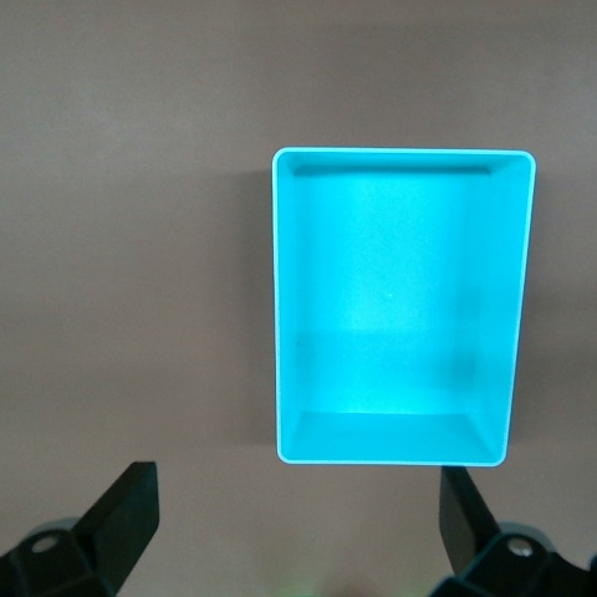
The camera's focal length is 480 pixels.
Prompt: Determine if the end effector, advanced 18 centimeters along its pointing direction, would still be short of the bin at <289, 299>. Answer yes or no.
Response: yes

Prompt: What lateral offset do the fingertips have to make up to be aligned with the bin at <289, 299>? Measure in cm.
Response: left: 3.5 centimeters

